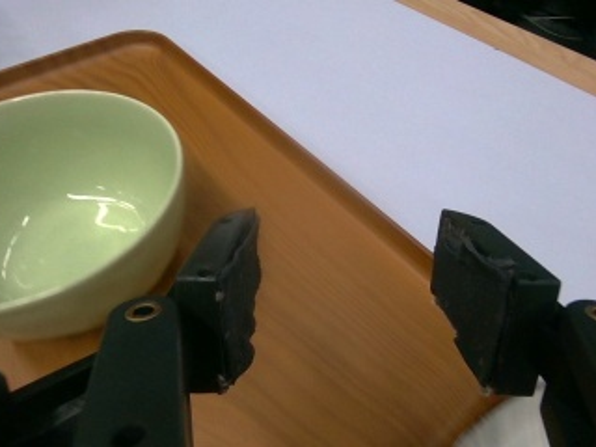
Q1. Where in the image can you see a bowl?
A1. (32,211)

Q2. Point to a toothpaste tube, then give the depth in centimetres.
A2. No toothpaste tube in view, so I can't say.

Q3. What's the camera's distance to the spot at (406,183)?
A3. Looks like 25.5 cm.

